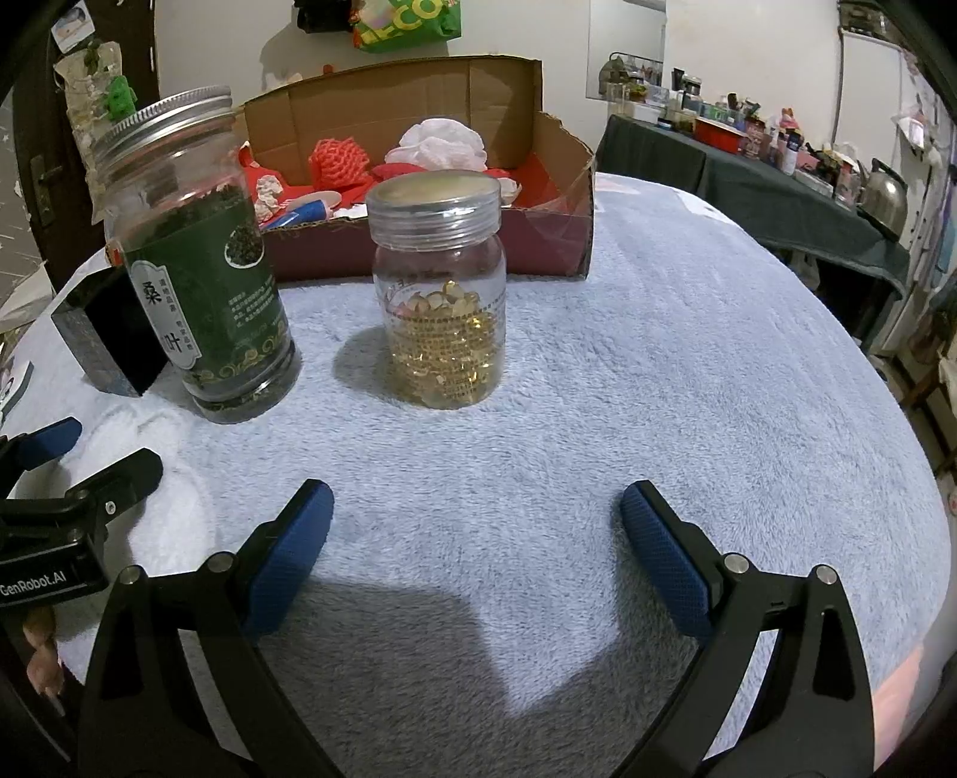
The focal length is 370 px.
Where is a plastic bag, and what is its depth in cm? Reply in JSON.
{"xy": [436, 144], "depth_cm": 28.3}
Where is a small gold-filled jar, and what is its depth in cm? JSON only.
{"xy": [440, 258], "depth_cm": 9.8}
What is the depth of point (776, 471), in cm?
10.7
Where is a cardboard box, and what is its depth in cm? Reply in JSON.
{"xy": [370, 103], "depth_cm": 31.5}
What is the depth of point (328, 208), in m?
0.254
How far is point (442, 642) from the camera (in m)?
0.079
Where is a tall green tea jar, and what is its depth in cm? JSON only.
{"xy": [180, 217], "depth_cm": 7.7}
